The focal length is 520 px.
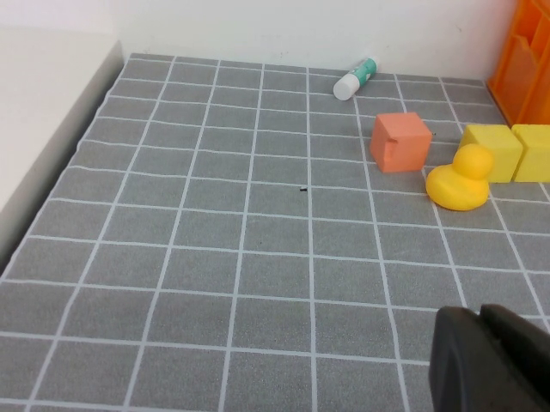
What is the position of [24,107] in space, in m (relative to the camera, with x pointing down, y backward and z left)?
(-0.100, -0.504, 0.237)

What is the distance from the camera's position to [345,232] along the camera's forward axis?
0.415 meters

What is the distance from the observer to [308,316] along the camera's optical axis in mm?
348

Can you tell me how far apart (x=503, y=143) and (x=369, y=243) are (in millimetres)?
155

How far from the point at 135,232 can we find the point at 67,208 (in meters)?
0.064

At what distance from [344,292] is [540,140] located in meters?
0.238

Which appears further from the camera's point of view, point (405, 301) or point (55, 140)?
point (55, 140)

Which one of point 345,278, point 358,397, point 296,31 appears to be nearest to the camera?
point 358,397

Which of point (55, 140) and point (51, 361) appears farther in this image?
point (55, 140)

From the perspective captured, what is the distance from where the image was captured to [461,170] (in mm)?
434

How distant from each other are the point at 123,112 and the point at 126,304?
0.253 meters

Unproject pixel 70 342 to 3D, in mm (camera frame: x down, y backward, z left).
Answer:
(81, -323, 123)

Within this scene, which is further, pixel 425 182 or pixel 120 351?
pixel 425 182

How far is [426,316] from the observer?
354 millimetres

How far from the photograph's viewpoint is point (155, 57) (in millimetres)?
636

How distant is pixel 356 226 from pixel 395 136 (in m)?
0.095

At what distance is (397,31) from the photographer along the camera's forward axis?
0.603 m

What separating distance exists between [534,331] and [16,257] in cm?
36.1

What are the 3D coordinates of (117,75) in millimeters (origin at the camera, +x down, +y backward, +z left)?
(-162, -626, 184)

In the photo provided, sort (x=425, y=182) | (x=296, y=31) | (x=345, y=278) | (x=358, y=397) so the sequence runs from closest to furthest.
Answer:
1. (x=358, y=397)
2. (x=345, y=278)
3. (x=425, y=182)
4. (x=296, y=31)

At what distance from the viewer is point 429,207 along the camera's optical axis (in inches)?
17.53

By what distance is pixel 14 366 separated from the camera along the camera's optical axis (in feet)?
1.011

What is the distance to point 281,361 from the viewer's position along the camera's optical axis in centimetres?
32.0
